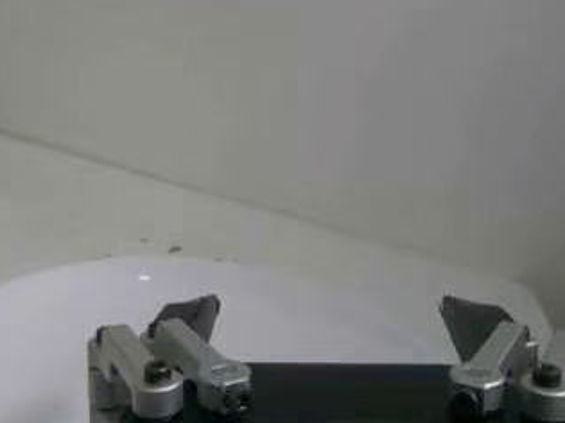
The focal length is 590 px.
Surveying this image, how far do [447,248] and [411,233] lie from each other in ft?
0.135

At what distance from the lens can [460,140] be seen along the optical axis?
587mm

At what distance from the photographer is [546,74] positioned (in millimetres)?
549

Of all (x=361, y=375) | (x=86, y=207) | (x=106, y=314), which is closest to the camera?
(x=361, y=375)

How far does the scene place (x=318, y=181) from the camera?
0.632 meters

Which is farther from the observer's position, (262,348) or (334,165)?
(334,165)

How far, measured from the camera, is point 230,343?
15.50 inches

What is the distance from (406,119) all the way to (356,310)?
0.777ft

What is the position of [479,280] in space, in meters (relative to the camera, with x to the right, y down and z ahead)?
(0.202, 0.070, 0.600)

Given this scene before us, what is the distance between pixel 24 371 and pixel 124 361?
0.193 meters

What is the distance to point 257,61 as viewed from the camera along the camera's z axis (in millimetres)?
602

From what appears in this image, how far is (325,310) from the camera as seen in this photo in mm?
440

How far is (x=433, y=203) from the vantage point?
0.614 m

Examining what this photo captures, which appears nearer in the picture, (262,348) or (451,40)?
(262,348)

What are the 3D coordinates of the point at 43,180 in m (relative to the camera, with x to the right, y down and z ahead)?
(-0.235, -0.032, 0.588)

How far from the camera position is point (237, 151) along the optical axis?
639 mm

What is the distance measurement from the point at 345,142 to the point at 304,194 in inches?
2.90

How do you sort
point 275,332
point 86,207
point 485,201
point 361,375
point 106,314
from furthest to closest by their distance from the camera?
point 485,201 > point 86,207 > point 275,332 > point 106,314 > point 361,375

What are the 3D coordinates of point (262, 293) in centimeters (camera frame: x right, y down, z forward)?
(-1.4, 5.9, 43.8)

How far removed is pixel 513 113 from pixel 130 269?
15.46 inches

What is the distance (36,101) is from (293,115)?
29.7cm

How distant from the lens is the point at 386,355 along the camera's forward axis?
416 mm

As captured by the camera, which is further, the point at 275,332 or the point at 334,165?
the point at 334,165
